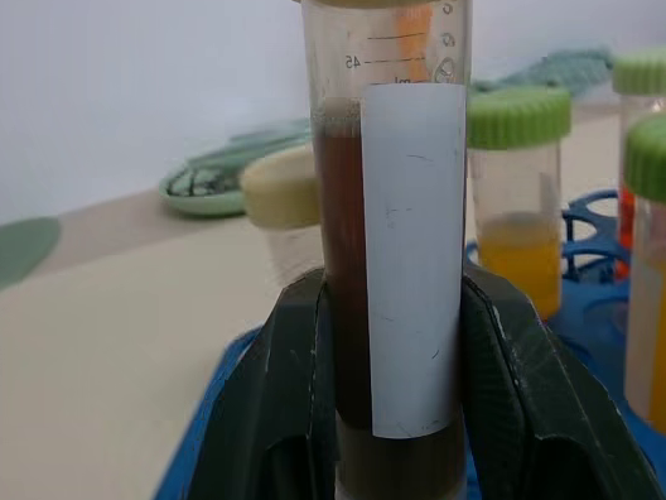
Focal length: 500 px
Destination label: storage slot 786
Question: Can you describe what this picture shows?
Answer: A dark gripper holds a clear tube of dark reddish-brown liquid with a blank white label, with other capped tubes and a blue rack on a pale surface behind it.

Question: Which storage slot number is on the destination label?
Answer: Slot 786

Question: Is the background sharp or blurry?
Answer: Somewhat blurry

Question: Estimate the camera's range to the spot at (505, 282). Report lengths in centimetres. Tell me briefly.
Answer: About 8.0 cm.

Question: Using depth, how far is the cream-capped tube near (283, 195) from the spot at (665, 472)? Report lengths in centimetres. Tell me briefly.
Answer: Roughly 10.7 cm.

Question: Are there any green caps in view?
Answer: Yes, some of the tubes on the right have green caps.

